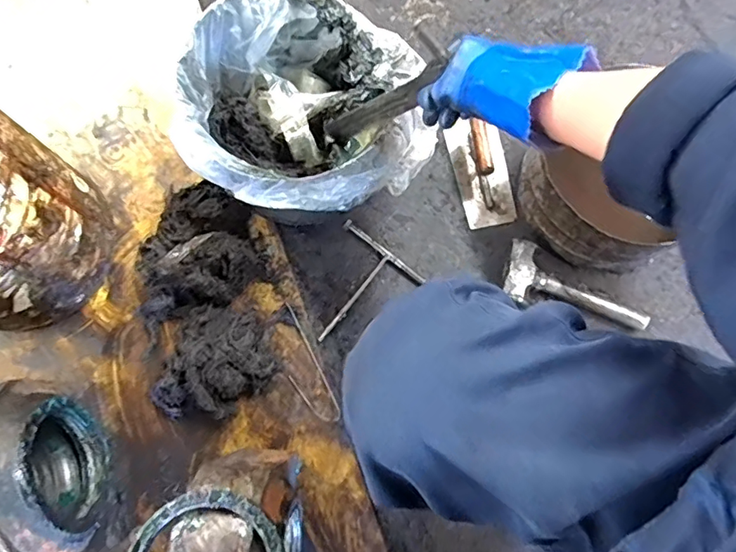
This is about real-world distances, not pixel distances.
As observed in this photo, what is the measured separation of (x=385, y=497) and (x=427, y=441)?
81 mm

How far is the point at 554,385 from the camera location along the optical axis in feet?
0.953

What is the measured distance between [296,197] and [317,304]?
193 mm

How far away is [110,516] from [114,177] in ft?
1.704

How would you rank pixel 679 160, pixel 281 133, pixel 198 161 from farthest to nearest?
pixel 281 133 → pixel 198 161 → pixel 679 160

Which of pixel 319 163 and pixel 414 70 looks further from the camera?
pixel 319 163

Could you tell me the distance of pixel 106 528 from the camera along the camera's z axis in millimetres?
685

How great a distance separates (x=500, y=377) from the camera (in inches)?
11.14

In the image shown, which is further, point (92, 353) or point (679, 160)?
point (92, 353)

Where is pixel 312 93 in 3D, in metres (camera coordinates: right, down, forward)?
(-0.084, -0.275, 0.762)

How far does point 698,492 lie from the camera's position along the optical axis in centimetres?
27.4

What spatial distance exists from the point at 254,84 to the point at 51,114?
395mm

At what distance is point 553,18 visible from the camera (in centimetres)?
88.6

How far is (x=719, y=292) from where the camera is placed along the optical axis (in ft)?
1.009

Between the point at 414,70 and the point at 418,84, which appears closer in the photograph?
the point at 418,84

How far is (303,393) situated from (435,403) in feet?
1.669

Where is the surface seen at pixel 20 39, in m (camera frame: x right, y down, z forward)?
(-0.617, -0.419, 0.898)

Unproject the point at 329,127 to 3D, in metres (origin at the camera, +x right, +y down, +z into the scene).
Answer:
(-0.056, -0.217, 0.738)

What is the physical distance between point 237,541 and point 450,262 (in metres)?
0.487

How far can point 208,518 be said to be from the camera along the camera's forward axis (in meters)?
0.515

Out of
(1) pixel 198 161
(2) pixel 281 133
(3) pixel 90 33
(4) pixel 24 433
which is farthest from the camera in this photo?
(3) pixel 90 33

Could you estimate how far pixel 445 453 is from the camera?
11.01 inches

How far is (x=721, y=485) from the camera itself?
0.896 ft
